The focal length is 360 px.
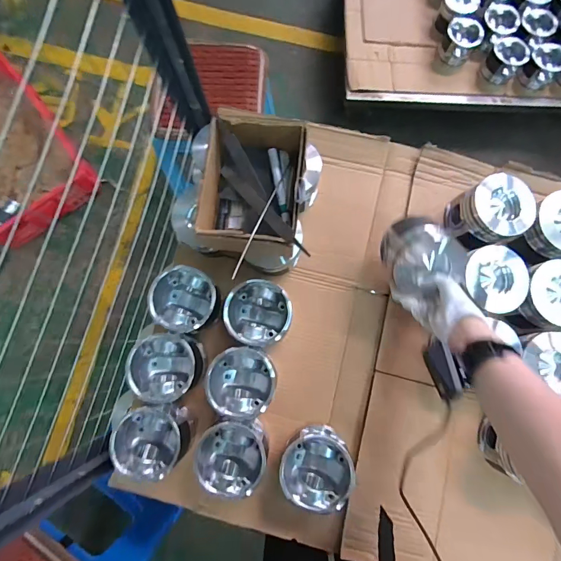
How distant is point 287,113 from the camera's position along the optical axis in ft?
4.852

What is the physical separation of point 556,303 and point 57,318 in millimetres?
1300

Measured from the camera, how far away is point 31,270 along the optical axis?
132.6 cm

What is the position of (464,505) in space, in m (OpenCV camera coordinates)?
(0.319, 0.390, 0.625)

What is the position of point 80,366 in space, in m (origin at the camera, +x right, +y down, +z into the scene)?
(-0.623, 0.269, 1.127)

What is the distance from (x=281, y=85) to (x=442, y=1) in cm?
63.4

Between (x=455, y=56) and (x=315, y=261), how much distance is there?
1.055 m

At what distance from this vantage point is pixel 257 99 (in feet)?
3.032

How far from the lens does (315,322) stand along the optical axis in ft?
2.290

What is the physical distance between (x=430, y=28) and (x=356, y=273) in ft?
3.822

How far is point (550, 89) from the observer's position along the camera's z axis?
1.252 metres

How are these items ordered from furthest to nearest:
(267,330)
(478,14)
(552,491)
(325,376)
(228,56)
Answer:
(478,14) > (228,56) > (325,376) > (267,330) > (552,491)

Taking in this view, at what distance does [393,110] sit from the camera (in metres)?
1.309

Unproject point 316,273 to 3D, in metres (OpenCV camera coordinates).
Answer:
(0.072, -0.013, 0.710)

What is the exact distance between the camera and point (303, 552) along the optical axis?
0.613 meters

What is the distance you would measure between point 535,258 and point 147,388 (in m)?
0.750

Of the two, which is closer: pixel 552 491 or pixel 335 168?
pixel 552 491

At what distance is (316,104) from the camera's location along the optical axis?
1469mm

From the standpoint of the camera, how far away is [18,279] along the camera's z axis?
4.461 feet

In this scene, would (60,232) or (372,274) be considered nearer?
(372,274)

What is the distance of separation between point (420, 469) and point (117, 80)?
5.501ft

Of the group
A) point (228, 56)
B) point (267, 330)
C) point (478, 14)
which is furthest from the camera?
point (478, 14)

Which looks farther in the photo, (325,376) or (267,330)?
(325,376)
